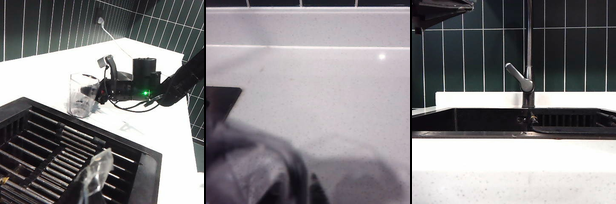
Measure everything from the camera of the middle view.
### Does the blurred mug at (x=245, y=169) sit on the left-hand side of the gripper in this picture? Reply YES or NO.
YES.

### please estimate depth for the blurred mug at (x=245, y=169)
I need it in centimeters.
15.4

